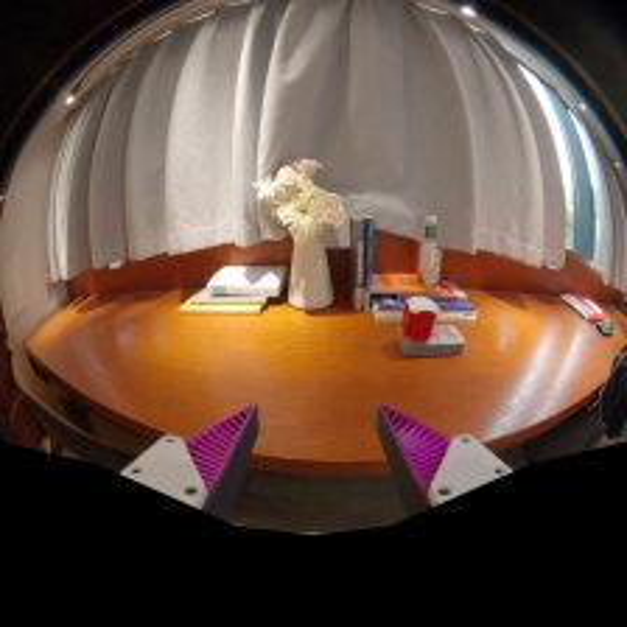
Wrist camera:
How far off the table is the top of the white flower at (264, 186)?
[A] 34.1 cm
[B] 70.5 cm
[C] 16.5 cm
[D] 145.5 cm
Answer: A
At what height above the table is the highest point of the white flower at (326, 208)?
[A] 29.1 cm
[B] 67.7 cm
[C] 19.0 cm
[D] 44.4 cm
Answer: A
